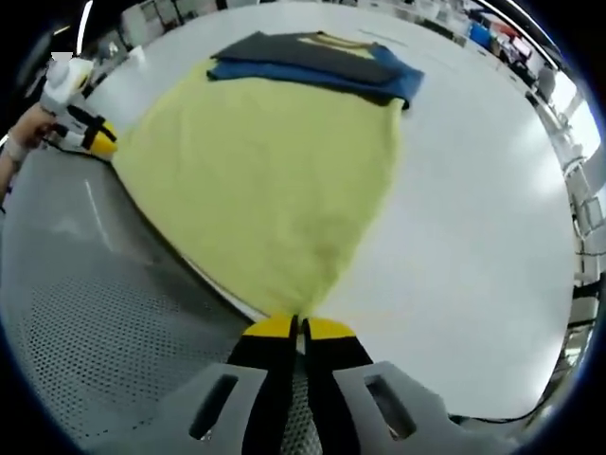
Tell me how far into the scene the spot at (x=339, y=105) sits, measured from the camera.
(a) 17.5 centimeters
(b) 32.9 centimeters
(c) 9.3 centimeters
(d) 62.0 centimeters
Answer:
a
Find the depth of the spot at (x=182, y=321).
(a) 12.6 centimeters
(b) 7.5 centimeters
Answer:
a
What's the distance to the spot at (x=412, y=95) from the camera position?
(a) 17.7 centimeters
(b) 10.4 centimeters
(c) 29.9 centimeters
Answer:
a
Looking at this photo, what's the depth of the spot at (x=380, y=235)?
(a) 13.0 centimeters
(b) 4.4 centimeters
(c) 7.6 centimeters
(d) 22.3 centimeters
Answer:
a
